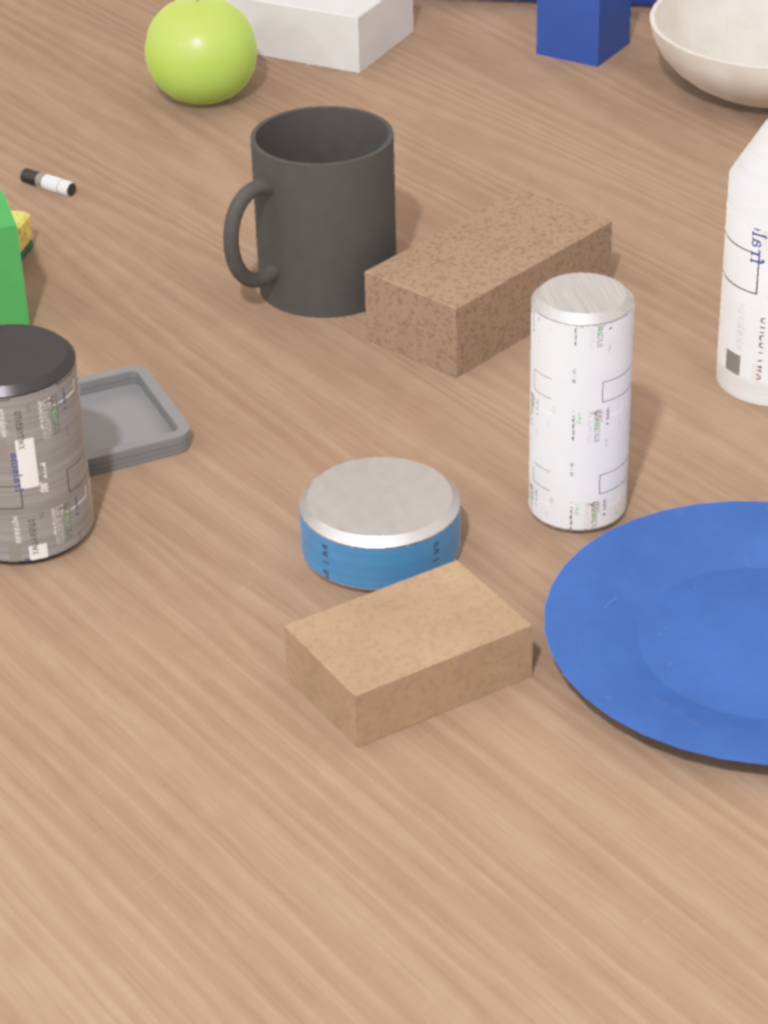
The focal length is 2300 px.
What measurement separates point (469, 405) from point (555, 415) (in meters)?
0.160

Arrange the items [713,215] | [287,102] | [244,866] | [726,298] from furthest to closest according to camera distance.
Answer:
1. [287,102]
2. [713,215]
3. [726,298]
4. [244,866]

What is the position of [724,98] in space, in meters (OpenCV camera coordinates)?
(0.249, -0.303, 1.684)

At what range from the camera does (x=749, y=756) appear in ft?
3.476

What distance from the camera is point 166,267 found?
59.51 inches

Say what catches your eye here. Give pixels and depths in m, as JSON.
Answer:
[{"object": "battery", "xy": [48, 182], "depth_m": 1.605}, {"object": "tray", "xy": [129, 420], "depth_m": 1.344}]

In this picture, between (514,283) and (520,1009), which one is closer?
(520,1009)

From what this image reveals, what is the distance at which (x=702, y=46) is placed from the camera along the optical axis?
176.6cm

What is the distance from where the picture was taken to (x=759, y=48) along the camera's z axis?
1.778 metres

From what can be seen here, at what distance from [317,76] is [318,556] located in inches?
26.54

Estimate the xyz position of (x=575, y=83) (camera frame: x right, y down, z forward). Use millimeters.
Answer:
(145, -325, 1748)

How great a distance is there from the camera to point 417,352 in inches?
54.96

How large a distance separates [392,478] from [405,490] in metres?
0.014

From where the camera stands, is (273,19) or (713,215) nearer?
(713,215)

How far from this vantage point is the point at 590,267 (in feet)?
4.748

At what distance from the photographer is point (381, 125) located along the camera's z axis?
1445 millimetres

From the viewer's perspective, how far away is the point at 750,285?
1.311 meters

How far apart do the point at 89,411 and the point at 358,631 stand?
309mm
